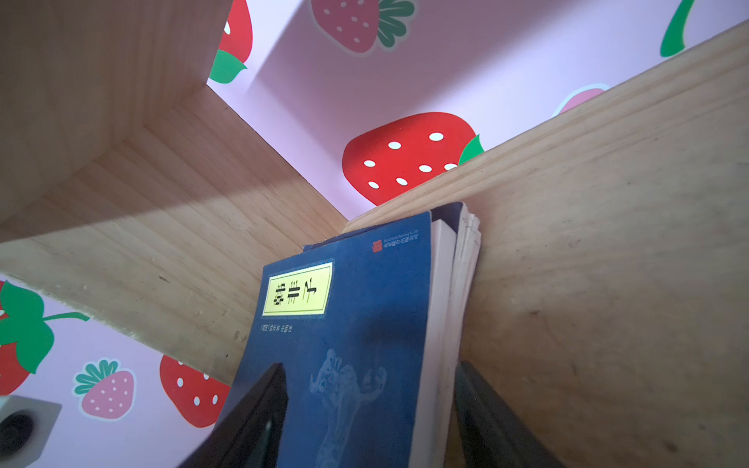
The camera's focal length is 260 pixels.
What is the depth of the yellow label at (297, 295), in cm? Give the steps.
Physical span ≈ 3.3 cm
Edge pixels: (296, 270), (298, 315)
Span in the image = √((298 - 296)² + (315 - 270)²) = 45 px
Distance = focal length · physical span / span in the image = 260 · 3.3 / 45 = 19.1 cm
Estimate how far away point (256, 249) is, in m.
0.255
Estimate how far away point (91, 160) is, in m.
0.190
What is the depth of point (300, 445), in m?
0.124
